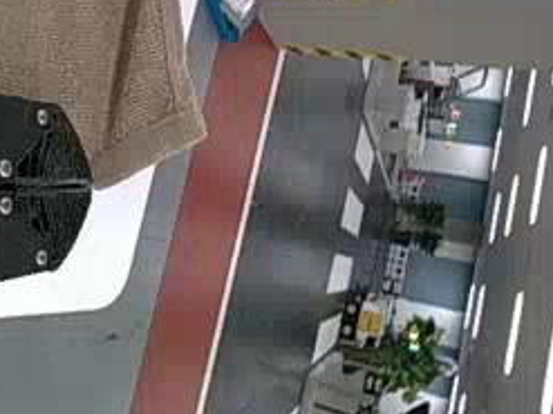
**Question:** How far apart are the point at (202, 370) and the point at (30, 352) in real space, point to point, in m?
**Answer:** 1.577 m

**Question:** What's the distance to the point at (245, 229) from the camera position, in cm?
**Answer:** 319.3 cm

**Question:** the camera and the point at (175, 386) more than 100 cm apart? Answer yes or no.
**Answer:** yes

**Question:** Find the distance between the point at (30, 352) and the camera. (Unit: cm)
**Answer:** 149.8 cm

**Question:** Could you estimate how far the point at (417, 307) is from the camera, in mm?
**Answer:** 14895 mm

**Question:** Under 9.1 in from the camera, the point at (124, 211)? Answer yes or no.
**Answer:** no

